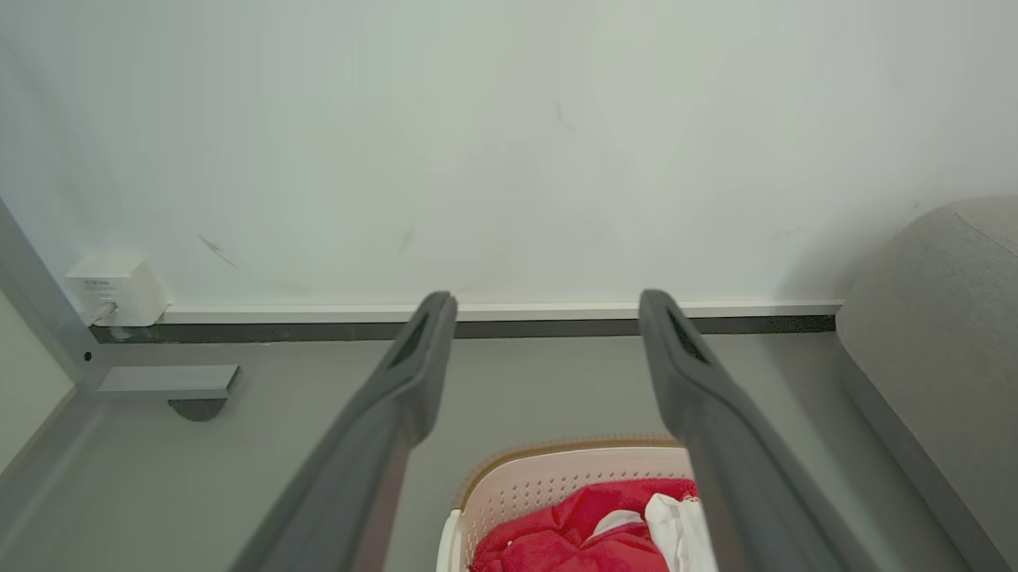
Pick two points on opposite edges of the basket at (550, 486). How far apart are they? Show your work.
Physical span ≈ 22.2 cm
Endpoints: (440, 538), (658, 437)
Apparent span = sqrt((658 - 440)^2 + (538 - 437)^2) = 240 px
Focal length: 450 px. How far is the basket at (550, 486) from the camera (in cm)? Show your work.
Depth = focal length * physical span / apparent span = 450 * 22.2 / 240 = 41.6 cm
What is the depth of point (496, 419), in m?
0.632
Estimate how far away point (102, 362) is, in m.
0.547
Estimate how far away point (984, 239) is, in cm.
46.9
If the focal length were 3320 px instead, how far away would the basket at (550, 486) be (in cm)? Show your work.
Depth = focal length * physical span / apparent span = 3320 * 22.2 / 240 = 307.1 cm
